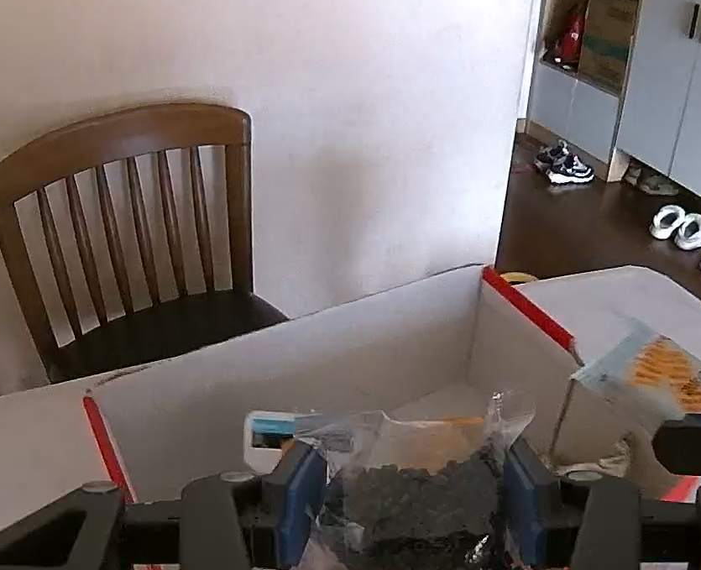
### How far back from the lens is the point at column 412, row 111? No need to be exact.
1.21 m

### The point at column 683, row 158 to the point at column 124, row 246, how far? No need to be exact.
2.12 m

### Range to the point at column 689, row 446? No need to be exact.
0.17 m

